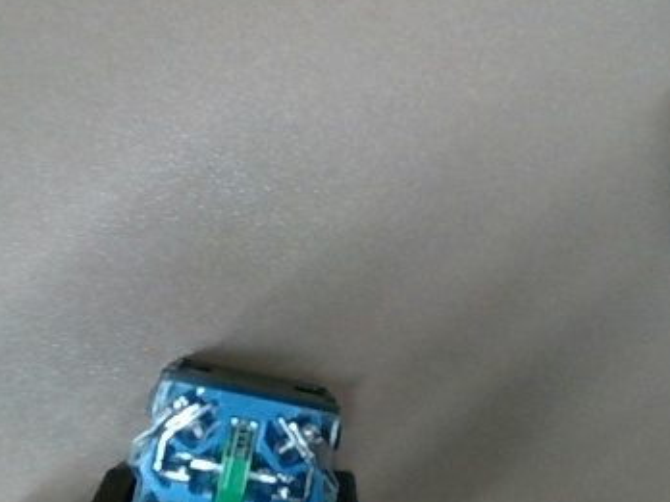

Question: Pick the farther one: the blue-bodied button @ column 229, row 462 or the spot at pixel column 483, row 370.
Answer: The spot at pixel column 483, row 370.

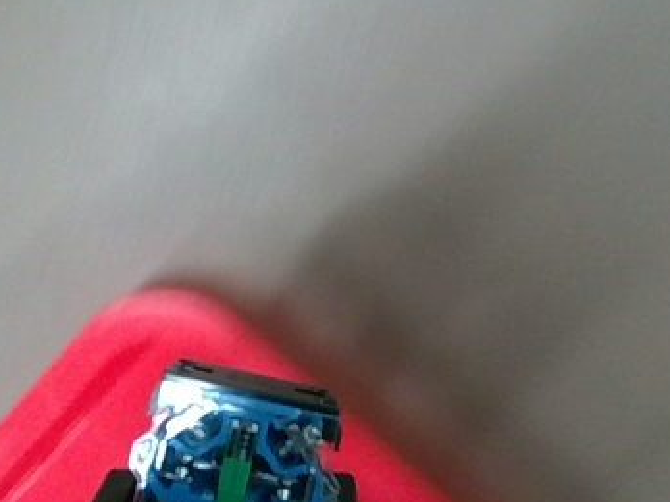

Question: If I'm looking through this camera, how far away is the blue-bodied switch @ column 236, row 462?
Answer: About 12.7 cm.

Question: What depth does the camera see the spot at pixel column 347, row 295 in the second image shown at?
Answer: About 28.5 cm.

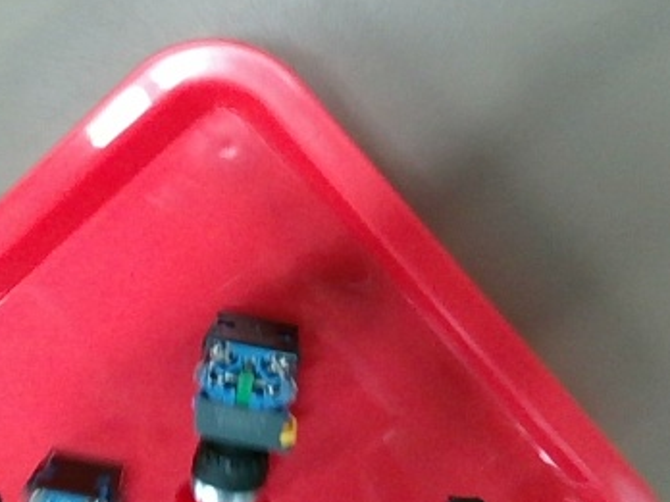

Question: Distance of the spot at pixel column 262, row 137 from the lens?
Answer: About 26.9 cm.

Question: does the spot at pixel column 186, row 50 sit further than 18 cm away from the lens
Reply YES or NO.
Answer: YES.

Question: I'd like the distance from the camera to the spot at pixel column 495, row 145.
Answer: About 27.4 cm.

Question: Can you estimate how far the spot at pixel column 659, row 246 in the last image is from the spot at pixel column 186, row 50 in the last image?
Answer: About 18.6 cm.

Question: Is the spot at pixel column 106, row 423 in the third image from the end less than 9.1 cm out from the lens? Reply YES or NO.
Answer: NO.

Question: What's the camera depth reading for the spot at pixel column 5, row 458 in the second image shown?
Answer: About 27.0 cm.

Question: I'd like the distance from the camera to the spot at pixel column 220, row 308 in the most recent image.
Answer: About 28.8 cm.

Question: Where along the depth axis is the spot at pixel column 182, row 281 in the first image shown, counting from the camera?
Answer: About 15.8 cm.

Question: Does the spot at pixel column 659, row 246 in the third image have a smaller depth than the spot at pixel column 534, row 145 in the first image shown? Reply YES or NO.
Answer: NO.

